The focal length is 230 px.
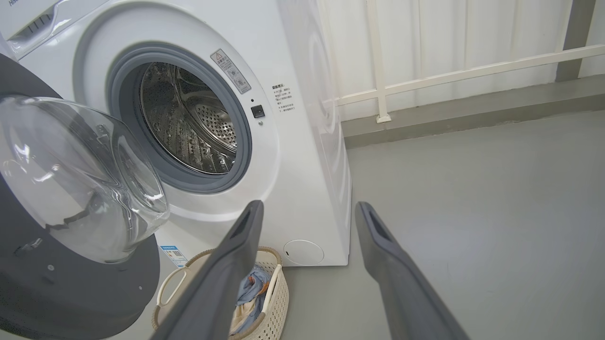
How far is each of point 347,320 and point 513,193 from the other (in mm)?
600

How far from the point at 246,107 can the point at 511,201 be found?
75.3 centimetres

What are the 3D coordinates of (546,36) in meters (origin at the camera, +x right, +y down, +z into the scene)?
(1.014, -0.556, 0.902)

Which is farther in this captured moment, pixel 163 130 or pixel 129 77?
pixel 163 130

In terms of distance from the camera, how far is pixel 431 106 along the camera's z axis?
1.205 m

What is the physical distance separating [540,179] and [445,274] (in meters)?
0.470

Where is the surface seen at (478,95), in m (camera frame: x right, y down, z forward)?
(0.887, -0.377, 1.144)

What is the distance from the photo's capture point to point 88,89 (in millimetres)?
467

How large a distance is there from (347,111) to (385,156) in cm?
36.0

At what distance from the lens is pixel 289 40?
0.348 m

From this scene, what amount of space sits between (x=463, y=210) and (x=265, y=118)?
0.619m

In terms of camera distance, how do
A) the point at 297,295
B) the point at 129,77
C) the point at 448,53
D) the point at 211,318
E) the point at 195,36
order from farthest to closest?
the point at 448,53 → the point at 297,295 → the point at 129,77 → the point at 195,36 → the point at 211,318

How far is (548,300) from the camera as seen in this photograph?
1.370 feet

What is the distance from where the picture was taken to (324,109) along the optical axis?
546mm

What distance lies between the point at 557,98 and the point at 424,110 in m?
0.509

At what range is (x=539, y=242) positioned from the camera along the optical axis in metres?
0.518

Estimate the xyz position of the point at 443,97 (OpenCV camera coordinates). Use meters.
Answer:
(0.726, -0.371, 1.184)

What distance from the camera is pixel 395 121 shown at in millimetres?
1164

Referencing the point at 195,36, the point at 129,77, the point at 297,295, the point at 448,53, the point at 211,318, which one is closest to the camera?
the point at 211,318

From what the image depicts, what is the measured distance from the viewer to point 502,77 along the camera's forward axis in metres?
1.075

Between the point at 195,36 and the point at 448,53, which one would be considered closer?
the point at 195,36

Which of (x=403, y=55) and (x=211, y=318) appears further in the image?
(x=403, y=55)

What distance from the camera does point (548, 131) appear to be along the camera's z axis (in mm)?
856
